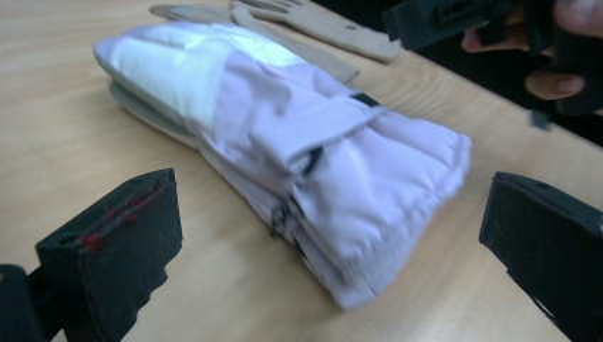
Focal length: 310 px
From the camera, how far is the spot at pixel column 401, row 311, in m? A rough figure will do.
Close to 0.17 metres.

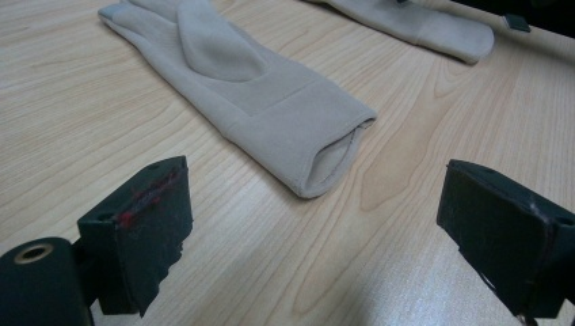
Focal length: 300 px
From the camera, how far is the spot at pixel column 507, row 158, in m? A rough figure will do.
Close to 0.18 metres.

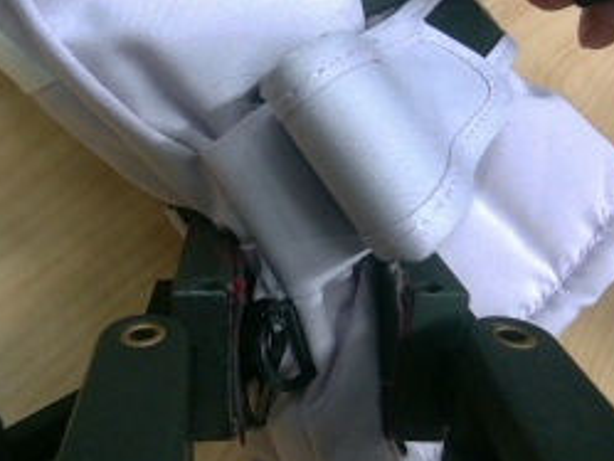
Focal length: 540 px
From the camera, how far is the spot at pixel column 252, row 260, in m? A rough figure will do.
Close to 0.09 metres.

